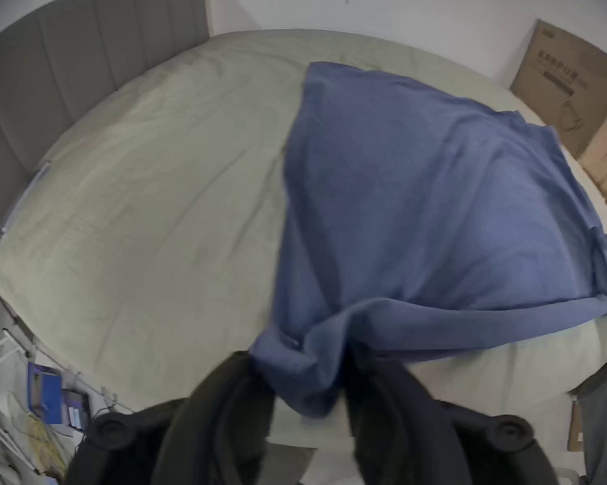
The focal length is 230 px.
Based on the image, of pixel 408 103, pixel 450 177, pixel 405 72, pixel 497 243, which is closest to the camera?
pixel 497 243

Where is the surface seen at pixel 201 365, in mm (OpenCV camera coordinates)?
(-56, 66, 105)

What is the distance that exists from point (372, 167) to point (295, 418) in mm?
203

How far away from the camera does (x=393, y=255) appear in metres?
0.161

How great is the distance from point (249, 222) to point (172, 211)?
0.213 feet

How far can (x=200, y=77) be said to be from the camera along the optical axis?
1.067ft

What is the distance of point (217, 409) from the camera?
0.208 feet

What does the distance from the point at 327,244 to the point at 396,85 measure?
13.18 inches

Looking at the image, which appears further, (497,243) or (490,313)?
(497,243)

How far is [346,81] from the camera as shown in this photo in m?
0.300

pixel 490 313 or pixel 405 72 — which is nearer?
pixel 490 313

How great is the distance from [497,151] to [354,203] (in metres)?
0.242

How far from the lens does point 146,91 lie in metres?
0.321

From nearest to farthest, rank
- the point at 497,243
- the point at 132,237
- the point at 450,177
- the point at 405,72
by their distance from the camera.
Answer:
the point at 132,237 < the point at 497,243 < the point at 450,177 < the point at 405,72

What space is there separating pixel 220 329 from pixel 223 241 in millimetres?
57

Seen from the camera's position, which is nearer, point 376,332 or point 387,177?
point 376,332

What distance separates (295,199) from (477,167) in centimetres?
21.0

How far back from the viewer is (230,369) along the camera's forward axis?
9.2 cm

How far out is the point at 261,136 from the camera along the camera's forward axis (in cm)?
20.7

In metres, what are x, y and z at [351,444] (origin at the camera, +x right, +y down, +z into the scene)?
(0.024, 0.107, 0.089)

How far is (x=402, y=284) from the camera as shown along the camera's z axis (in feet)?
0.459

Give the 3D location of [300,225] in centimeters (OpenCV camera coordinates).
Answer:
(-0.2, -1.1, 15.5)

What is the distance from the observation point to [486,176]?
0.659 ft
